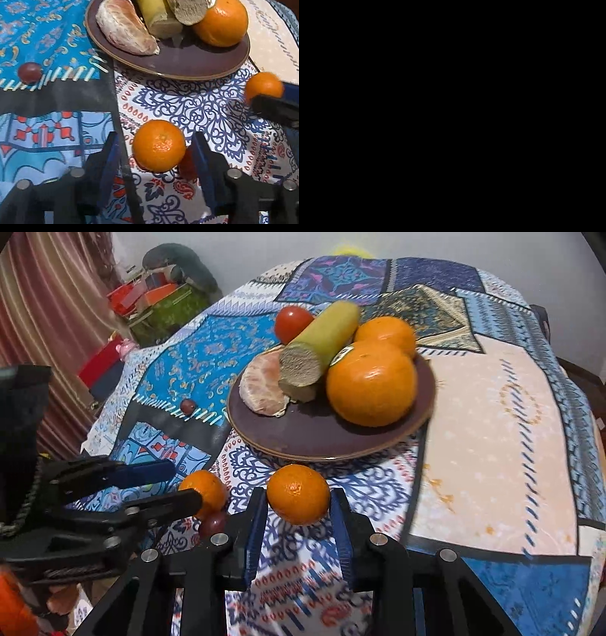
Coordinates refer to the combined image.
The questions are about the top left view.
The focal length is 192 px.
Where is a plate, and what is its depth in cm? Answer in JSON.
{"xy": [188, 65], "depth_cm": 18.4}
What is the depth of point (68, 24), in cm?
17.9
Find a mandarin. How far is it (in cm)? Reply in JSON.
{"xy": [159, 146], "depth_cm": 11.9}
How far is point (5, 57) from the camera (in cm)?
15.3
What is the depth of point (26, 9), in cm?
18.9
